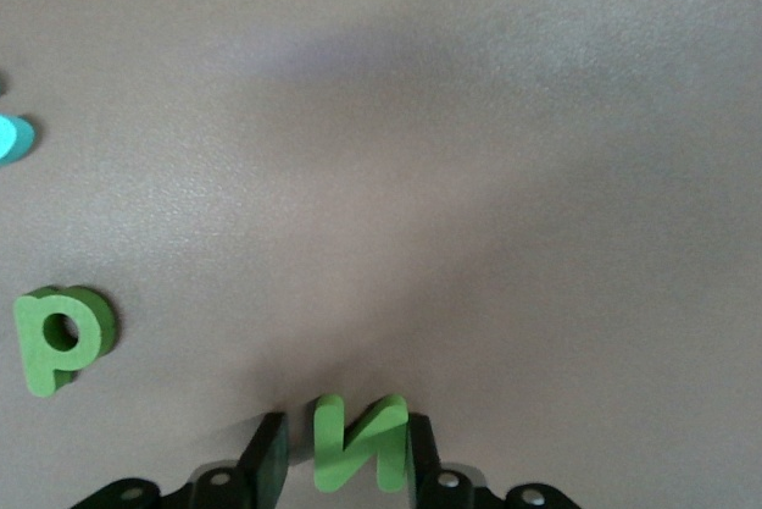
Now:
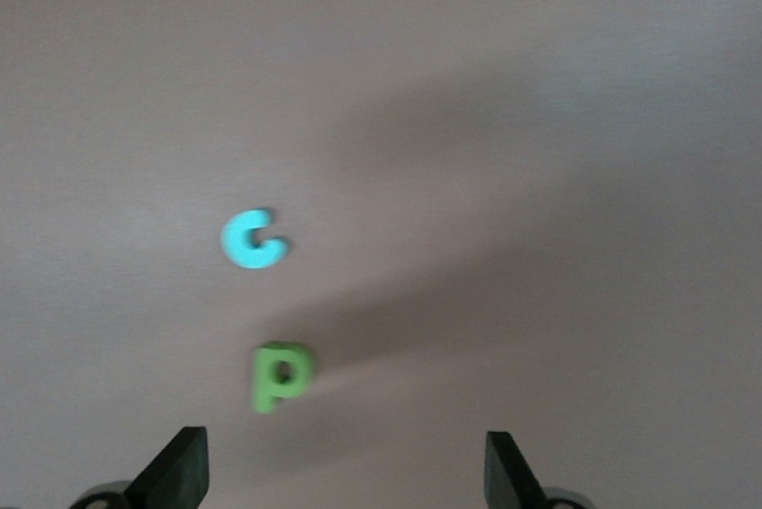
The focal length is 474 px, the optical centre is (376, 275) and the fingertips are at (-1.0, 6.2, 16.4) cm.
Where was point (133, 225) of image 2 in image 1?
out of view
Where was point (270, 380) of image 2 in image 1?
[47, 344]
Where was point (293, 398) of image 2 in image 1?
[82, 371]
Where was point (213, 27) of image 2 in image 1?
out of view
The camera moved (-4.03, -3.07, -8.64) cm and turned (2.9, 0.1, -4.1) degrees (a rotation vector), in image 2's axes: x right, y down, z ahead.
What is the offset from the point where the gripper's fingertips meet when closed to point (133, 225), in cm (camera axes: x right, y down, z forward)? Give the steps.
Match in image 1: out of view, so can't triangulate
Depth ≈ 21.9 cm
Right of the camera = (x − centre x) × depth ÷ focal length = (133 − 376) × 21.9 ÷ 474 = -11.2 cm
Down from the camera = (y − centre y) × depth ÷ focal length = (225 − 275) × 21.9 ÷ 474 = -2.3 cm
Offset = (right, down, depth) − fingertips = (-11.2, -2.3, 21.9) − (-1.0, 6.2, 16.4) = (-10.2, -8.5, 5.5) cm
Would closing now pinch that exact spot? no
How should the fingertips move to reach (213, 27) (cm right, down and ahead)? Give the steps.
Match in image 1: out of view, so can't triangulate
Depth ≈ 20.3 cm
Right of the camera = (x − centre x) × depth ÷ focal length = (213 − 376) × 20.3 ÷ 474 = -7.0 cm
Down from the camera = (y − centre y) × depth ÷ focal length = (27 − 275) × 20.3 ÷ 474 = -10.6 cm
Offset = (right, down, depth) − fingertips = (-7.0, -10.6, 20.3) − (-1.0, 6.2, 16.4) = (-6.0, -16.8, 3.9) cm
Would closing now pinch that exact spot? no
